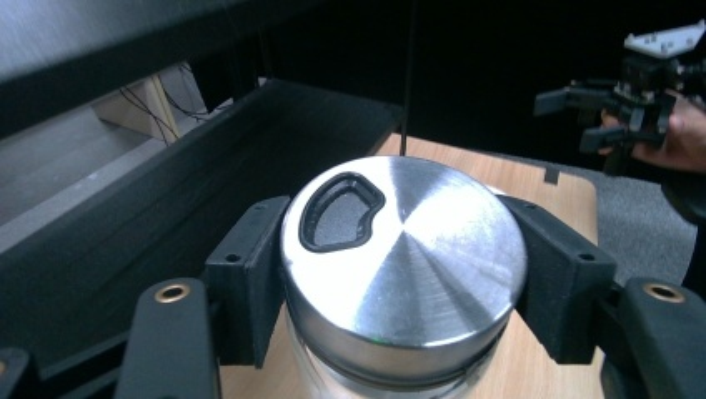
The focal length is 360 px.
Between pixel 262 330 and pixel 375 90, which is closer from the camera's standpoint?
pixel 262 330

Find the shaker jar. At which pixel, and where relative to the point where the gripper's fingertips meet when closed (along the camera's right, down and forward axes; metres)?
(403, 260), offset (0.002, 0.007, -0.027)

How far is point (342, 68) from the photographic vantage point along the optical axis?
1.236m

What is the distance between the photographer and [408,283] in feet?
0.270

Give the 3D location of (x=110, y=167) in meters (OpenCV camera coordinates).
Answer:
(-1.098, -0.150, 1.625)

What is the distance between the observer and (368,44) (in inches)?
45.38

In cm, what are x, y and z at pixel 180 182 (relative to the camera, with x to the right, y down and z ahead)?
(-18.4, -1.9, 38.4)

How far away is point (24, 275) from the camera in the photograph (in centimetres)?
29.8

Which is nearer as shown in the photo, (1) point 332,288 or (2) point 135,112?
(1) point 332,288

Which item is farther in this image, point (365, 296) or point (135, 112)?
point (135, 112)

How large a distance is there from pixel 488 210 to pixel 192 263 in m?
0.272

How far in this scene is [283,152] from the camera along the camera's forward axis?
425 millimetres

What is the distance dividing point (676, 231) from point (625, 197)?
0.763 feet

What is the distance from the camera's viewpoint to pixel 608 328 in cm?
7.4

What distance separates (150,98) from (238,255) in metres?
1.860

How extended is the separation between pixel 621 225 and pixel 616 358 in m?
1.776

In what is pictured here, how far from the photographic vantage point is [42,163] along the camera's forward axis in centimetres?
139.4

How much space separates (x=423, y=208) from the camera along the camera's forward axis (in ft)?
0.314
